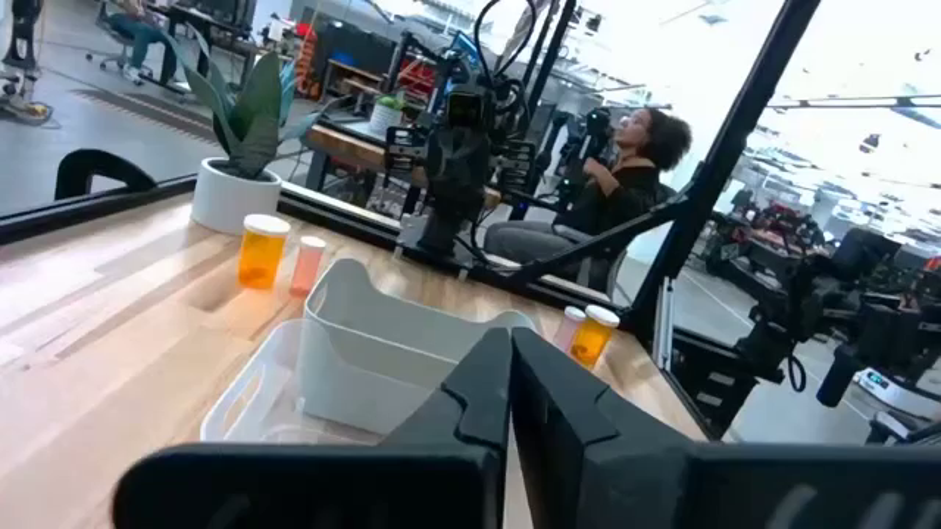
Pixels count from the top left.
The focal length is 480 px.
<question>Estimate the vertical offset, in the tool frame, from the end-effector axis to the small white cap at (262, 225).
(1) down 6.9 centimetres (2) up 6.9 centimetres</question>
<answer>(1) down 6.9 centimetres</answer>
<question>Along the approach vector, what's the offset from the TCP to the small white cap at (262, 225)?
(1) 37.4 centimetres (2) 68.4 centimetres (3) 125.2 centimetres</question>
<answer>(1) 37.4 centimetres</answer>
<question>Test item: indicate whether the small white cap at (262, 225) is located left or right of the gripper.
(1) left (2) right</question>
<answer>(1) left</answer>
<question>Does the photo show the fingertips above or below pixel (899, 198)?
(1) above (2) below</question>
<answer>(2) below</answer>
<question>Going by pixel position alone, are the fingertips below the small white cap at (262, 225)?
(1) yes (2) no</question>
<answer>(1) yes</answer>
